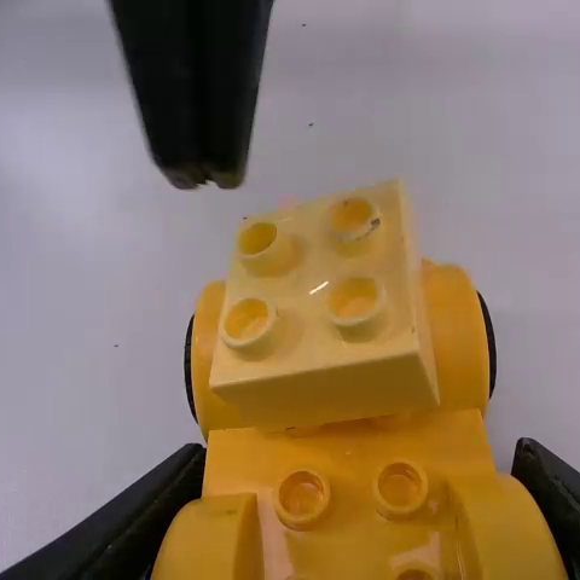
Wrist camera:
**Question:** Would cropping away the right half of this picture keep the black wheel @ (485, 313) in view? Return JSON.
**Answer:** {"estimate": "no"}

**Question:** Should a gripper that must stay clear of the paler yellow block @ (324, 341) avoid moving left from the black wheel, as seen by the camera? Return JSON.
**Answer:** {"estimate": "yes"}

